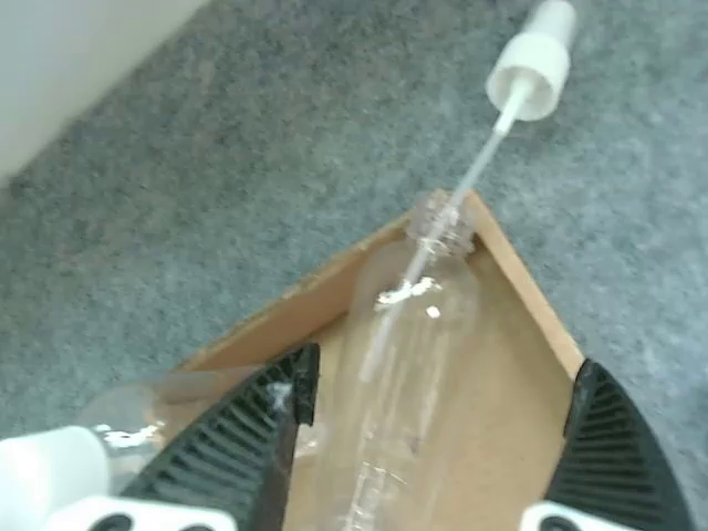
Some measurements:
[request] How far is the box near [520, 288] away from point [14, 398]? Reply in plain English.
[reply] Straight line: 30.5cm.
[request] Depth of point [537, 269] from the viewer? Reply in plain English.
[reply] The depth is 17.6cm.
[request] What's the distance from my viewpoint to point [401, 125]? Reply in plain English.
[reply] I'd estimate 20.4cm.
[request] Checking: how far is the box near [520, 288] from my camera right now? Reply in plain English.
[reply] I'd say 14.1cm.
